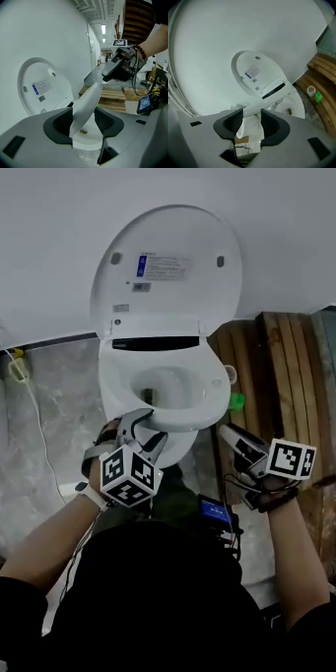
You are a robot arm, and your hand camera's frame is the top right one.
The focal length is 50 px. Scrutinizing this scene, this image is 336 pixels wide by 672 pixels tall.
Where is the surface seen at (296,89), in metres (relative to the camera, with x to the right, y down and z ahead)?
(0.784, 0.088, 0.693)

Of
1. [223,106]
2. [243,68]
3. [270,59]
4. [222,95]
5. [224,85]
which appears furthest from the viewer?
[223,106]

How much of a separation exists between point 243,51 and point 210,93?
0.97 m

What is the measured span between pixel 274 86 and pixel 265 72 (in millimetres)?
173

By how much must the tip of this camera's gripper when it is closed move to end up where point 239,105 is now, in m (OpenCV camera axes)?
(-0.274, 0.411, 0.908)

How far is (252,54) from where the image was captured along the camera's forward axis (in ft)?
1.30

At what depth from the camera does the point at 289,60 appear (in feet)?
1.58

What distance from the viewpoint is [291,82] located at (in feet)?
2.25

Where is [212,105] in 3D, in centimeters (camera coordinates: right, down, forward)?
(-104.8, 56.8, 105.5)

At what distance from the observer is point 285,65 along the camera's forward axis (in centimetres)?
52.1

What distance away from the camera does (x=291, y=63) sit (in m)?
0.50

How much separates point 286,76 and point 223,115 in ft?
2.56

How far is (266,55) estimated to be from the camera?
0.45 meters

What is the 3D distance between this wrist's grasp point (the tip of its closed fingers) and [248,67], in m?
0.43

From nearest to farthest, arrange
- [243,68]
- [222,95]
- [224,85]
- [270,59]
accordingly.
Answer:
[270,59], [243,68], [224,85], [222,95]

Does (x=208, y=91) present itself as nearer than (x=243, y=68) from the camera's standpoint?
No

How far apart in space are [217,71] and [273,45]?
2.305ft

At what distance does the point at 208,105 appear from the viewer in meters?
1.09

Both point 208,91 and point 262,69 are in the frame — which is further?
point 208,91

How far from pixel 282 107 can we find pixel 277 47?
714 millimetres

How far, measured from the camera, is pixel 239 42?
37.7 centimetres

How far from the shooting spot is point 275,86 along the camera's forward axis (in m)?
0.49

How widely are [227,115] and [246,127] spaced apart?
1.01 m

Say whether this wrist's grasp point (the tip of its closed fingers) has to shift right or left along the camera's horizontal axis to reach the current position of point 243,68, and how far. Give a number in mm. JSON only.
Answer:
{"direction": "left", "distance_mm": 80}

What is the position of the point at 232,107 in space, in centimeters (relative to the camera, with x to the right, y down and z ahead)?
(-37.4, 45.2, 87.7)

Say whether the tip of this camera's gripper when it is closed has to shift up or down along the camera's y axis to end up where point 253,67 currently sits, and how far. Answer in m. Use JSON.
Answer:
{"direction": "up", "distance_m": 0.216}

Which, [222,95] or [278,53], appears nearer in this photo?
[278,53]
